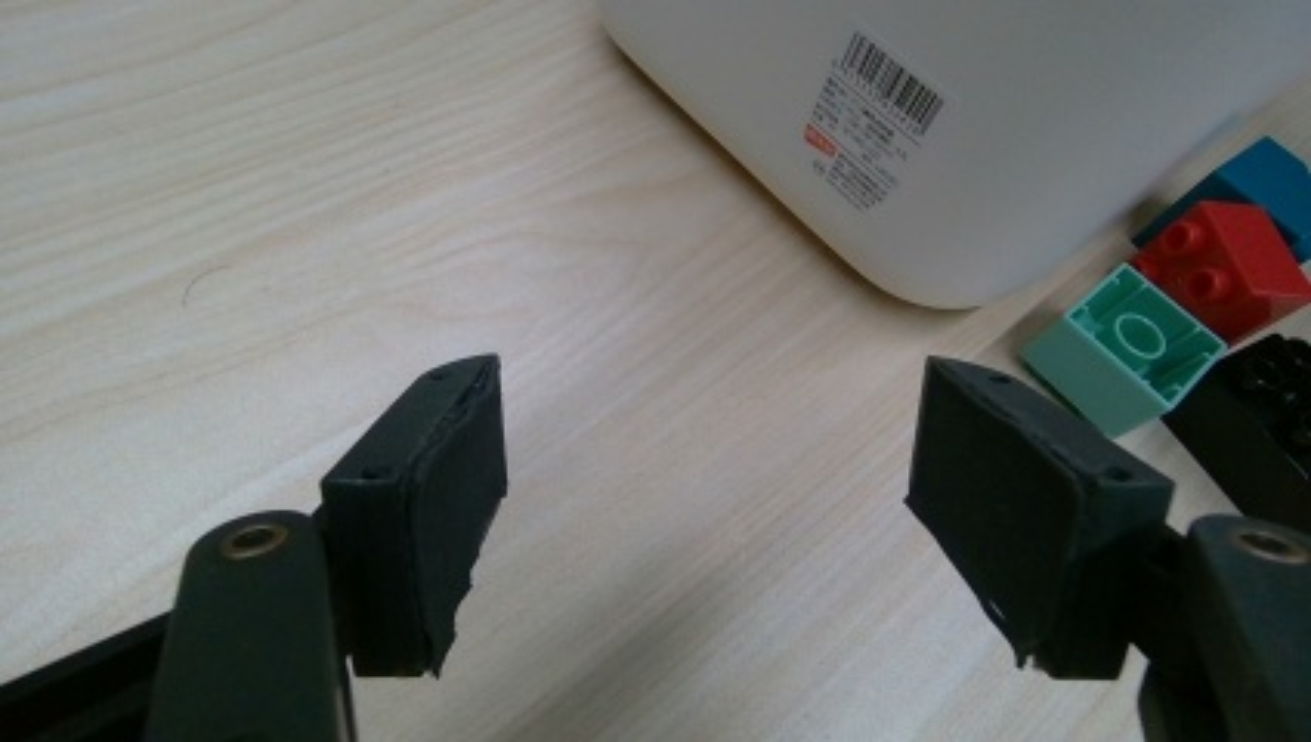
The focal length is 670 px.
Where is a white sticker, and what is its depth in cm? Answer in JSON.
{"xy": [879, 109], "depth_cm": 14.3}
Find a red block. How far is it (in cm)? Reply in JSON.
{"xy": [1216, 261], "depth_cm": 17.4}
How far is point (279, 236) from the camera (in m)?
0.17
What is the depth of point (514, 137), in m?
0.20
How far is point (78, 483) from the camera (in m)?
0.14
